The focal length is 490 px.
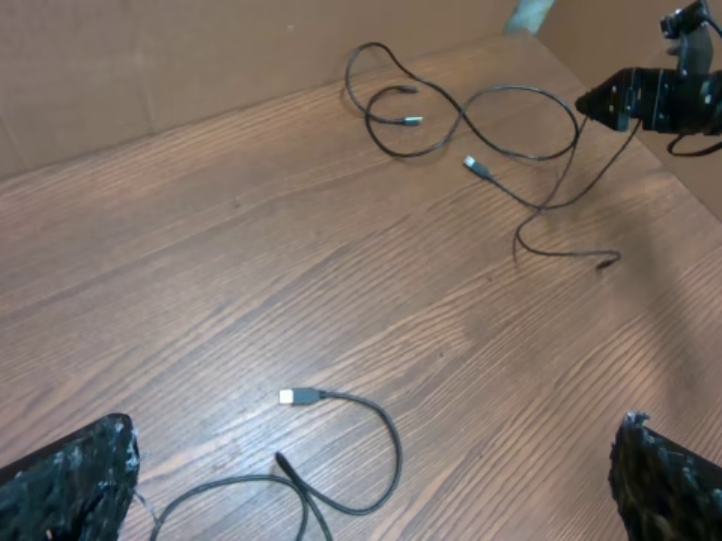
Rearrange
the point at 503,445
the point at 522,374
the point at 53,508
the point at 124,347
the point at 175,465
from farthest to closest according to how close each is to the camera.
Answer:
the point at 522,374 > the point at 503,445 > the point at 124,347 > the point at 175,465 > the point at 53,508

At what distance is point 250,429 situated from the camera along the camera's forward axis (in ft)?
1.632

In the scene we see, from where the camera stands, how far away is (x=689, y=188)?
0.829m

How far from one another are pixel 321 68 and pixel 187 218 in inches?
12.21

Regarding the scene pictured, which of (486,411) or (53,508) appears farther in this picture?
(486,411)

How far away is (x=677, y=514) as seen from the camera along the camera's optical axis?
0.248 feet

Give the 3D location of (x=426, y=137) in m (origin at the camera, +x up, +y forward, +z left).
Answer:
(0.204, 0.748, -0.101)

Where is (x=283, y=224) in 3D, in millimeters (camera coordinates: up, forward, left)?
(58, 620, 96)

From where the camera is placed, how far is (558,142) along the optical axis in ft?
2.664

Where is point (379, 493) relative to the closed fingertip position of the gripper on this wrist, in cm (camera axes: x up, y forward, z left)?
(-19.2, 39.8, -1.6)

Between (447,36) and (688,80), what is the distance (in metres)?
0.438

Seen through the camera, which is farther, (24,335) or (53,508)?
(24,335)

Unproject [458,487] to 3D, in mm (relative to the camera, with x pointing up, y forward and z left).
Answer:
(-230, 511, -103)

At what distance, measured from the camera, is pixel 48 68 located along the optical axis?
50.5cm

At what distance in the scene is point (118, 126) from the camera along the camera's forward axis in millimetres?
606

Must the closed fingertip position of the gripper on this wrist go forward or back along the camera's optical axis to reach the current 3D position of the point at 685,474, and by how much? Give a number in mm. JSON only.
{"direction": "back", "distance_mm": 23}

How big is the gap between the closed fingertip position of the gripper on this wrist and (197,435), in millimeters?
441

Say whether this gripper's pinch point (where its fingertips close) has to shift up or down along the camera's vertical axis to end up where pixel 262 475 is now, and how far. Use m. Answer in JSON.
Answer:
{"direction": "down", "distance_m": 0.166}

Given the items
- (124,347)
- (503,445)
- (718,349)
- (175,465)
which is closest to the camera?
(175,465)

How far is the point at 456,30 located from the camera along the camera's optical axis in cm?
84.0

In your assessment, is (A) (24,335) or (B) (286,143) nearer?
(A) (24,335)

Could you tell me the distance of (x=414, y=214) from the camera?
2.204 ft

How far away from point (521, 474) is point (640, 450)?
0.504 meters

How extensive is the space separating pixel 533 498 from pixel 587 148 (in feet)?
1.921

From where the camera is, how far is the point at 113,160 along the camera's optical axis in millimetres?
614

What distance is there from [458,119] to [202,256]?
0.459 m

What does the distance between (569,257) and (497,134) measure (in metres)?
0.237
